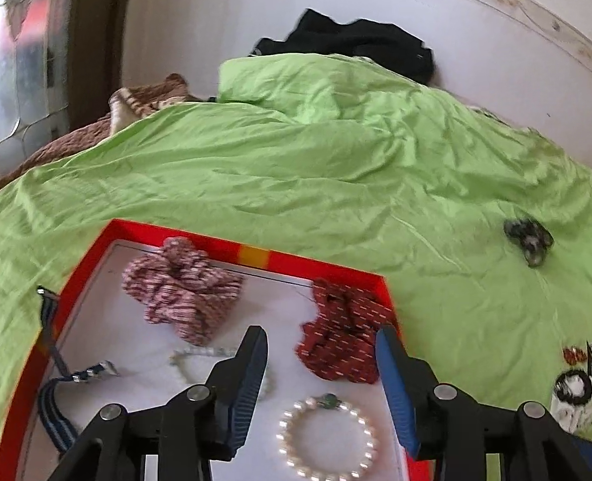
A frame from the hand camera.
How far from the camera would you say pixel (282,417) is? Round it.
7 in.

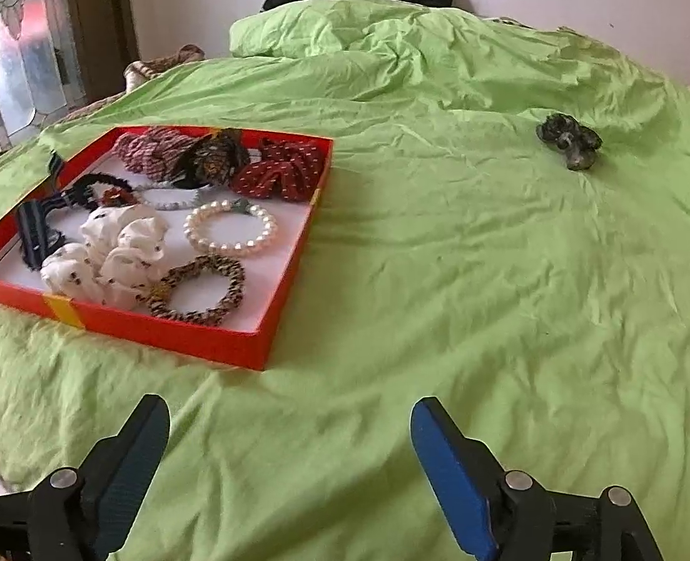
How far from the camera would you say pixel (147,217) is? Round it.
9 in.

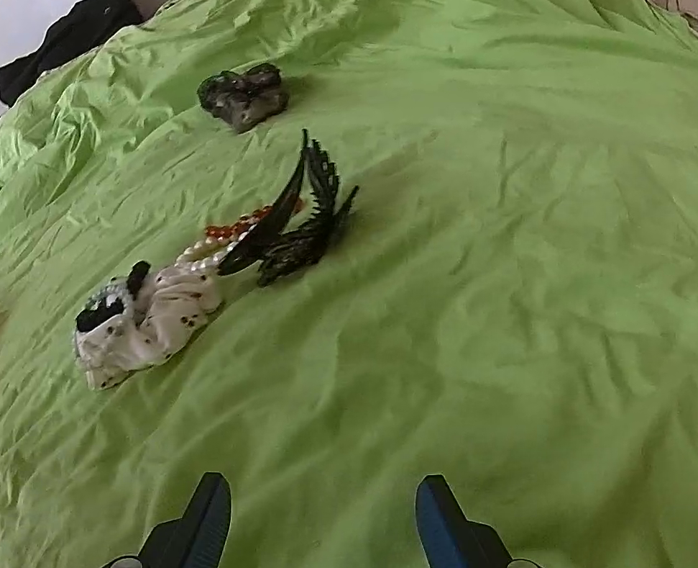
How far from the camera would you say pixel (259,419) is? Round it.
7 in.

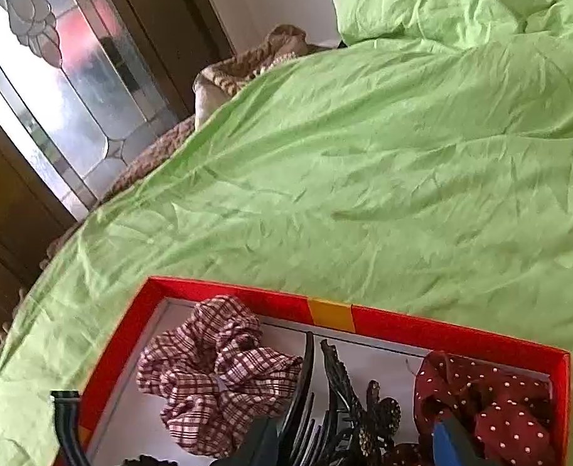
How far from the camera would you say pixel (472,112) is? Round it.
12 in.

